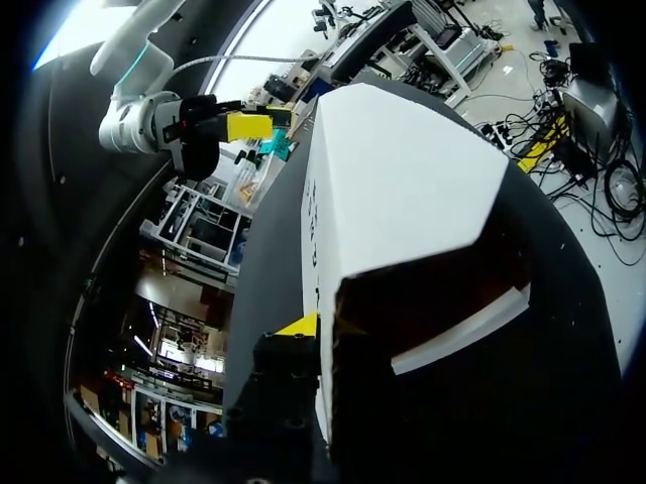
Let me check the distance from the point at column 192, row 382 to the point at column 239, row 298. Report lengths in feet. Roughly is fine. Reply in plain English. Estimated: 10 ft.
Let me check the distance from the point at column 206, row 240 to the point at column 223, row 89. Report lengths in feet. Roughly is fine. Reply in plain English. Estimated: 12 ft.
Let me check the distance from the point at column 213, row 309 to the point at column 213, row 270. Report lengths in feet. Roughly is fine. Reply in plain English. Estimated: 8 ft.
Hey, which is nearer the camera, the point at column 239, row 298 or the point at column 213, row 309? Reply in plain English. It looks like the point at column 239, row 298 is nearer.
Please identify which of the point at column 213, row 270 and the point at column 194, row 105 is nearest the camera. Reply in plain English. Looks like the point at column 194, row 105.
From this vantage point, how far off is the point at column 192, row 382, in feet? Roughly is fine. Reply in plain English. Somewhere near 7 ft.
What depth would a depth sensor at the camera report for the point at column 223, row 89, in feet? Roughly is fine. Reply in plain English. I'd estimate 12 ft.
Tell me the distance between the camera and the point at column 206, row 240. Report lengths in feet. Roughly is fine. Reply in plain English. The camera is 10 ft from the point at column 206, row 240.
